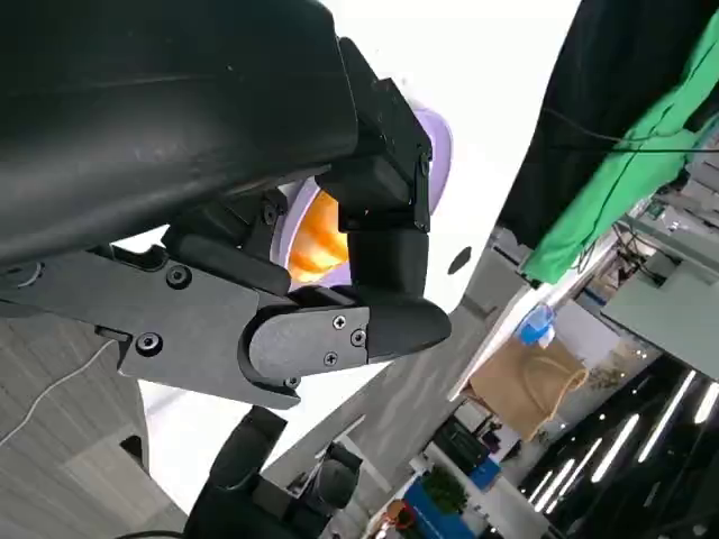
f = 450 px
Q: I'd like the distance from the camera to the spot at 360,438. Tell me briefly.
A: 3.7 m, roughly.
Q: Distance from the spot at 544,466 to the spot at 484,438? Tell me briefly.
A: Roughly 0.8 m.
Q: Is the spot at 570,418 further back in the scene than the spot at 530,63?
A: yes
